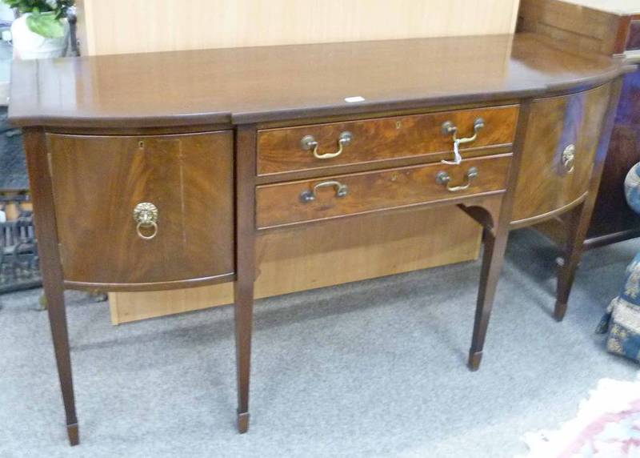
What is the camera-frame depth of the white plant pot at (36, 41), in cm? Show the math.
Edge pixels: (11, 36), (68, 36)
Physical size parallel to the image plane ≈ 13.7 cm
Apparent size = 68 - 11 = 57 px
Focal length ≈ 700 px
Depth = focal length × physical size / apparent size = 700 × 13.7 / 57 = 168.2 cm
